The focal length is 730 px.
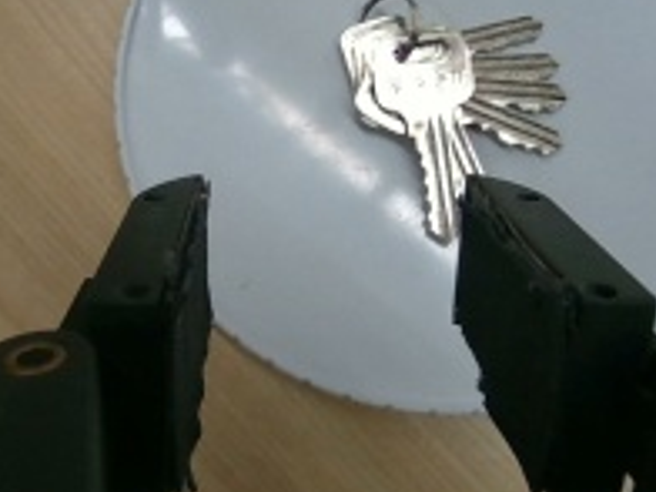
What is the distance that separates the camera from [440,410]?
175 millimetres

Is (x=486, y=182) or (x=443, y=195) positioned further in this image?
(x=443, y=195)

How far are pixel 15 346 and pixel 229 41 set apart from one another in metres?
0.14

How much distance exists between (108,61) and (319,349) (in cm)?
10.3

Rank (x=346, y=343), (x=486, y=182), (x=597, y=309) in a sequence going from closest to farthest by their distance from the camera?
1. (x=597, y=309)
2. (x=486, y=182)
3. (x=346, y=343)

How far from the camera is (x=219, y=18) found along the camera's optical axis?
192 mm

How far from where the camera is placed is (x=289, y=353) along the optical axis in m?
0.18

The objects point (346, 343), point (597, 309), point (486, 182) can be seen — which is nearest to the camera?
point (597, 309)

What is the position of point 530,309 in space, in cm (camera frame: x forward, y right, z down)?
(8.2, 2.2, 0.7)

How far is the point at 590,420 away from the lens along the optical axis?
0.253 feet

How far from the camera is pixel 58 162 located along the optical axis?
0.20 m

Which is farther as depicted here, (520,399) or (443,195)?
(443,195)

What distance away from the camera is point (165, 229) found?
88 millimetres

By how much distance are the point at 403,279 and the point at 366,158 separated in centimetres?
3.2

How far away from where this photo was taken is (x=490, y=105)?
0.19 m

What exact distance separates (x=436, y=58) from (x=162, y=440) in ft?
0.46

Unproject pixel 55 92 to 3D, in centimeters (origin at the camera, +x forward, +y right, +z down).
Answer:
(20.3, -7.9, -4.5)

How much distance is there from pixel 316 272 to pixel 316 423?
0.129ft

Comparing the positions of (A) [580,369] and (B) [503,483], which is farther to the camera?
(B) [503,483]

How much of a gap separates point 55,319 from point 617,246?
146 mm

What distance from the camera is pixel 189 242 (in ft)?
0.29

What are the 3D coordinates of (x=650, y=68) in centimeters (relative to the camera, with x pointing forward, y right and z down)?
(18.9, 8.2, -4.6)

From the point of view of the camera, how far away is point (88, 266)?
0.20 m
